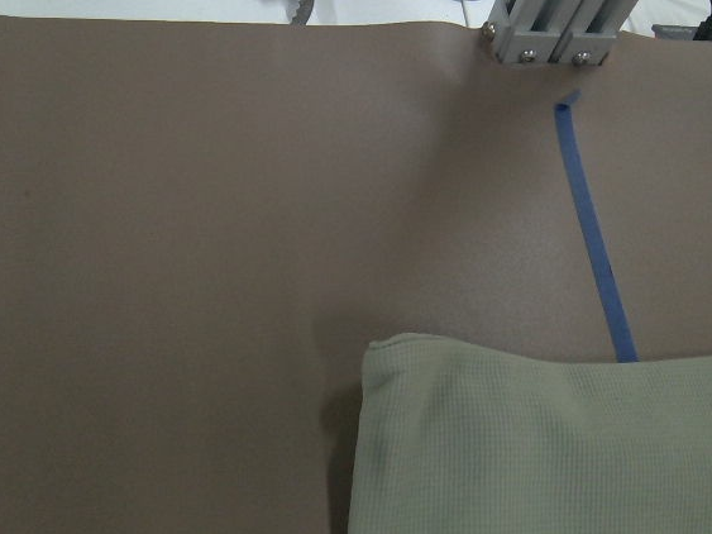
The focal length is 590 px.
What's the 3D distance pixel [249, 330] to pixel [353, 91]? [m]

~0.147 m

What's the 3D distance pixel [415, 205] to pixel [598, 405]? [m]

~0.124 m

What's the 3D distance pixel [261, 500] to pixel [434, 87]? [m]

~0.231 m

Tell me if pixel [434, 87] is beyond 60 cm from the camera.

Nope

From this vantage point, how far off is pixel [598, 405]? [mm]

I'd say 260 mm.

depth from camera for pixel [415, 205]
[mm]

295 mm.

